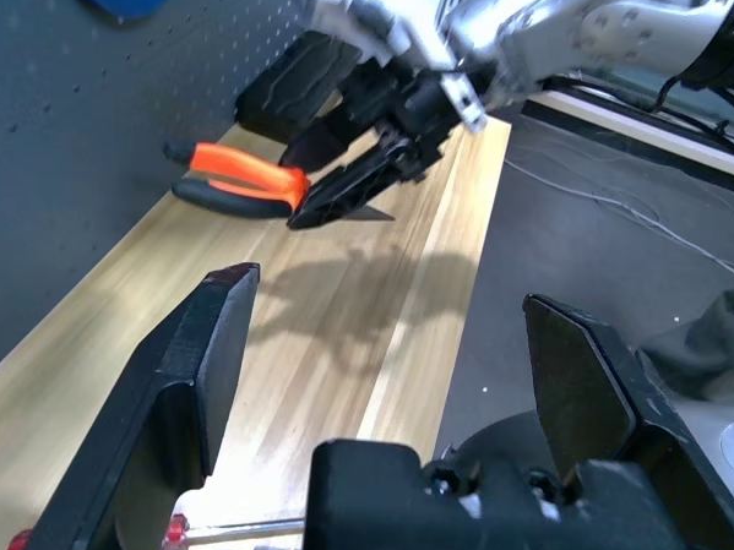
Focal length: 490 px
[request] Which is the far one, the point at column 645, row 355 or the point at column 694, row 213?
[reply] the point at column 694, row 213
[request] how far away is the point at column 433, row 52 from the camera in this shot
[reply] 23.3 cm
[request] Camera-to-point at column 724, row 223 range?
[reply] 169.0 cm
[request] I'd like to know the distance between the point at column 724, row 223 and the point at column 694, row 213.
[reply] 10.3 cm
